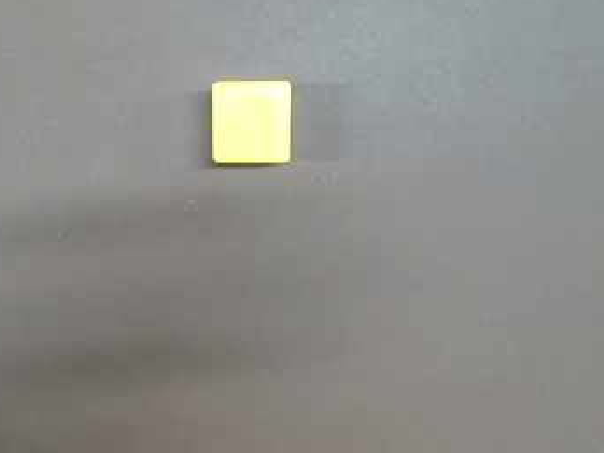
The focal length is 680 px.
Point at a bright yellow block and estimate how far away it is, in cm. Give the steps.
Location: (251, 111)
Endpoints: (251, 81), (251, 162)
Apparent size = 162 − 81 = 81 px
True size ≈ 5.0 cm
Distance = focal length × true size / apparent size = 680 × 5.0 / 81 = 42.0 cm
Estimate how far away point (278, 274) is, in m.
0.508
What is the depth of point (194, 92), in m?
0.472
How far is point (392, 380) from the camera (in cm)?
52.9
